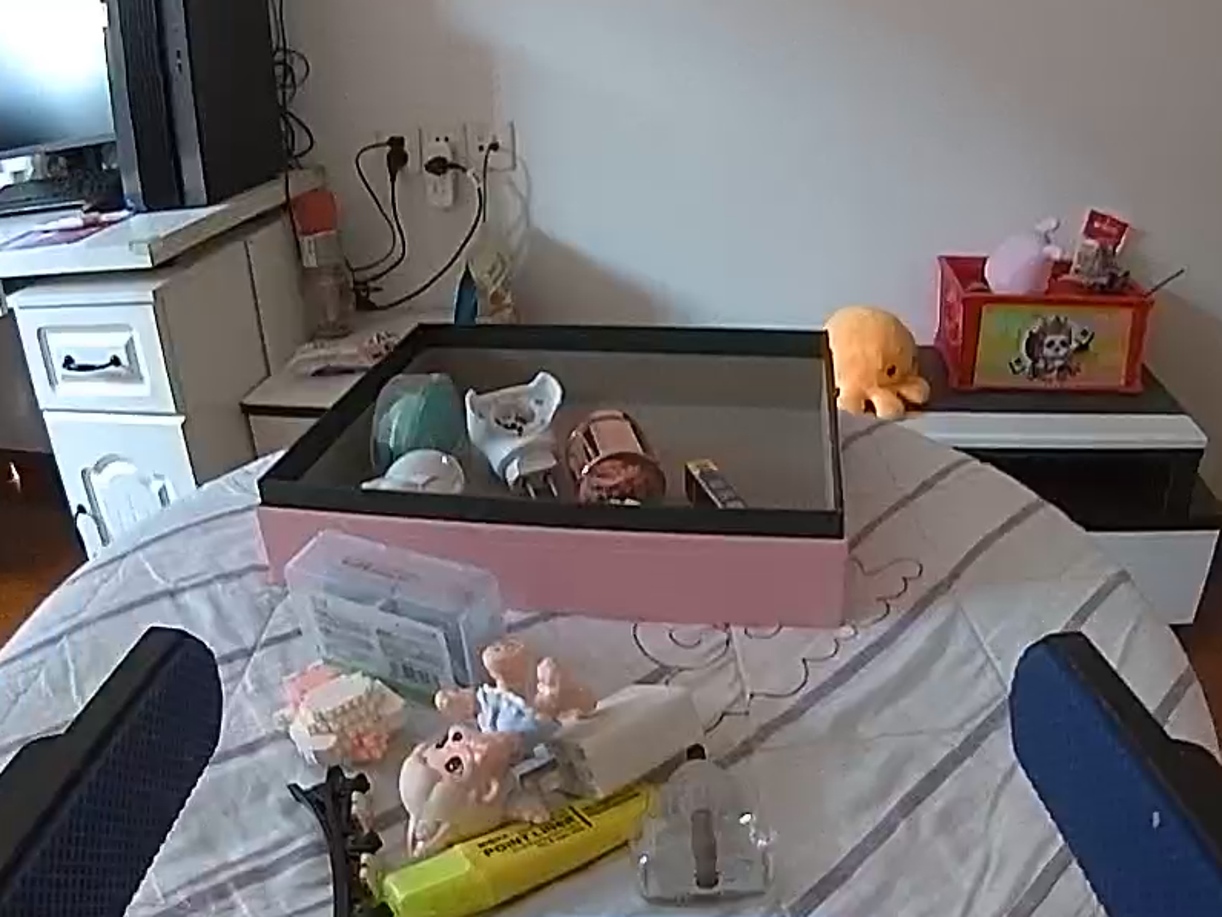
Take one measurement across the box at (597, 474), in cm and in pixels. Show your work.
Real span ≈ 32.0 cm
Edge pixels: (268, 468), (841, 479)
Span in pixels = √((841 - 268)² + (479 - 468)²) = 573 px
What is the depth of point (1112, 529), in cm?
125.3
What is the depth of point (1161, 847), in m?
0.069
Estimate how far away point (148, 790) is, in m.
0.085
